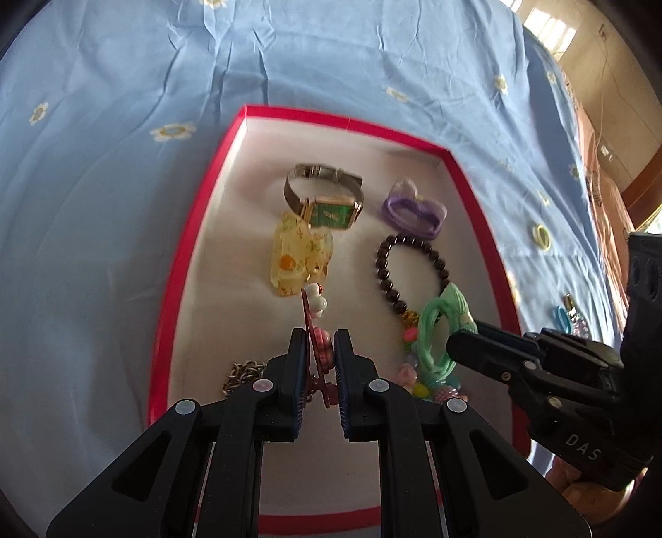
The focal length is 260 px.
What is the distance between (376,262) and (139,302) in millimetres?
145

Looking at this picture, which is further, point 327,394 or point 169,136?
point 169,136

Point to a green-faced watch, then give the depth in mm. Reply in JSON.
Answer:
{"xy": [331, 207], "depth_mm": 156}

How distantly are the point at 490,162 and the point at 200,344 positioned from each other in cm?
39.9

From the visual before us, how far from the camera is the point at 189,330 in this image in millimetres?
120

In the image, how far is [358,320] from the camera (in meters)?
0.145

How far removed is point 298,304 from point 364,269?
50 millimetres

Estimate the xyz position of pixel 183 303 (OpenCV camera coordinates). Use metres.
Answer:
(-0.070, 0.016, 0.117)

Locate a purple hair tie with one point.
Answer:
(413, 210)

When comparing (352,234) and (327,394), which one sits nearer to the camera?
(327,394)

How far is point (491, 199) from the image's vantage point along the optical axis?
0.247 metres

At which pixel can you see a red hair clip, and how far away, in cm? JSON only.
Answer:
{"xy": [316, 330], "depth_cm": 11.5}

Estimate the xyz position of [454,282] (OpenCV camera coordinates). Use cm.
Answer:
(10.1, 0.8, 17.3)

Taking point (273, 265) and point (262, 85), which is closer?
point (273, 265)

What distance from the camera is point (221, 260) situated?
14.3 centimetres

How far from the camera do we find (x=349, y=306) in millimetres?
148

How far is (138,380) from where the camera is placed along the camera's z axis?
96mm

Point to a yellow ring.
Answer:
(541, 236)

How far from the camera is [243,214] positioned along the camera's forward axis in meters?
0.162

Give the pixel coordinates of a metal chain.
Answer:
(240,371)

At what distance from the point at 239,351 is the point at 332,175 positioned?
0.472 ft

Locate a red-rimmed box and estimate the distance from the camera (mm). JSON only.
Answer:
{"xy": [198, 214], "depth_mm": 130}

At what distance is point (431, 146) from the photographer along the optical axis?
22.3 centimetres
